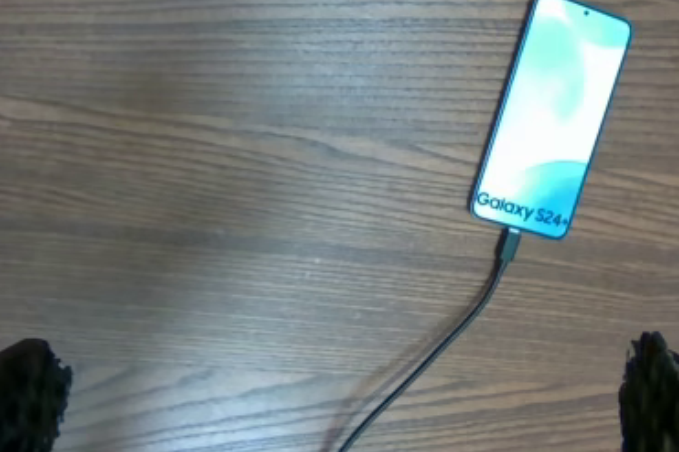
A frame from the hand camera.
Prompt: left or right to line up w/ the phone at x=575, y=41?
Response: right

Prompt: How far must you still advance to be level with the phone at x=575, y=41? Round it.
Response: approximately 32 cm

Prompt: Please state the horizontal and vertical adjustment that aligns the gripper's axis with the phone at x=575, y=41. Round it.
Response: right by 15 cm, down by 3 cm

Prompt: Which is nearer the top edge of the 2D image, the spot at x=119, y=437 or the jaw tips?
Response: the jaw tips

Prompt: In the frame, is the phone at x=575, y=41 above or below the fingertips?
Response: above

